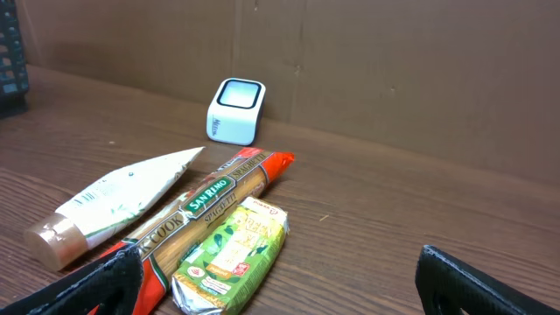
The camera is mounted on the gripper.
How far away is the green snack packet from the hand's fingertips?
That's about 17.4 cm.

